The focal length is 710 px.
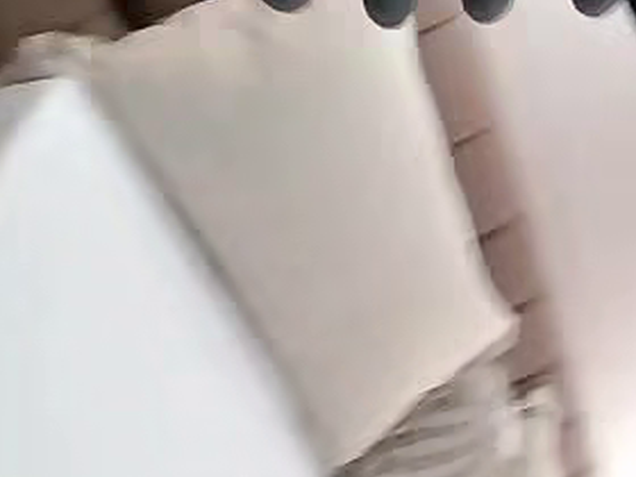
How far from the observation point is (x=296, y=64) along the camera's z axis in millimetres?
652

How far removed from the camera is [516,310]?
2.962ft

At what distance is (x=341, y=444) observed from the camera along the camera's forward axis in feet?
2.608

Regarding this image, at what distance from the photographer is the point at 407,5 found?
0.169 m
